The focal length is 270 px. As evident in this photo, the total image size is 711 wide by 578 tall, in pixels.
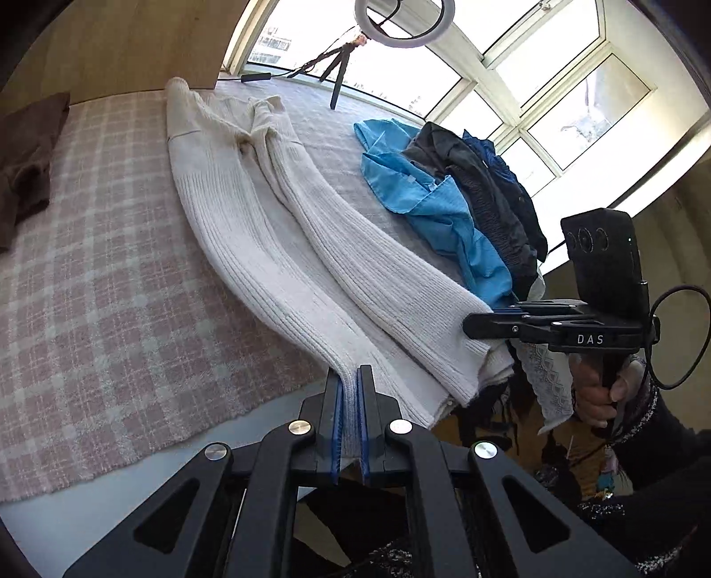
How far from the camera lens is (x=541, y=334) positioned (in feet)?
0.46

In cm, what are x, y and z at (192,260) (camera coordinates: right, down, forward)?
(-13.7, -3.7, 20.5)

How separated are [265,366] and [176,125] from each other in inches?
12.37

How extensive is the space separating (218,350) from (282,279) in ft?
0.25

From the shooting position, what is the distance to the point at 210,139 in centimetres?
23.3

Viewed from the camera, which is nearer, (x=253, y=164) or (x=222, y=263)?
(x=222, y=263)

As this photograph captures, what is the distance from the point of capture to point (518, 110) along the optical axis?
1195 millimetres

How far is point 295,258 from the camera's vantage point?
206 millimetres

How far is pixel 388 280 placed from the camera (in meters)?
0.20

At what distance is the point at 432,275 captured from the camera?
0.19m

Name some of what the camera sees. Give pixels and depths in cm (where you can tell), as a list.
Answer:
- long cream ribbed knit sweater (249, 231): 19.3 cm
- blue garment (426, 195)
- ring-light tripod (340, 71)
- pink plaid blanket (111, 289)
- brown garment (26, 151)

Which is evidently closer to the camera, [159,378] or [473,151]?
[159,378]

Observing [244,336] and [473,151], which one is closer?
[244,336]

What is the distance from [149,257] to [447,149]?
0.55m

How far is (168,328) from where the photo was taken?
17.1 centimetres

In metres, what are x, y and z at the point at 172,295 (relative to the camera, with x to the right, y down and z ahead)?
(-0.142, -0.006, 0.183)

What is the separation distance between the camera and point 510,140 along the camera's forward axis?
4.844 ft

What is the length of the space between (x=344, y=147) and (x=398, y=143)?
0.15 m
